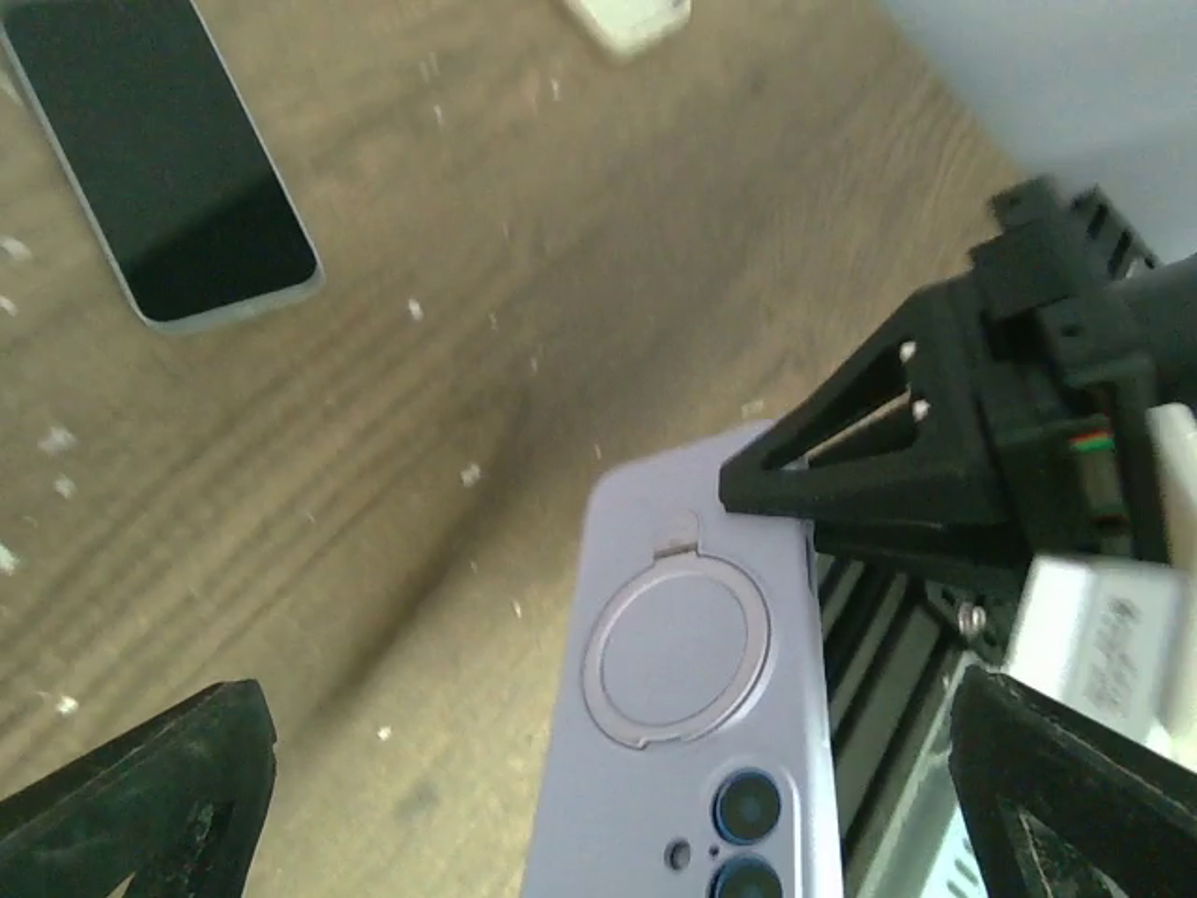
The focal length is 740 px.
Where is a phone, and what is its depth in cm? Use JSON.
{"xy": [135, 98], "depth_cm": 28.9}
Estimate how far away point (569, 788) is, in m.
0.186
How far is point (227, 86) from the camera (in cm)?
30.5
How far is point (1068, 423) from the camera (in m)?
0.142
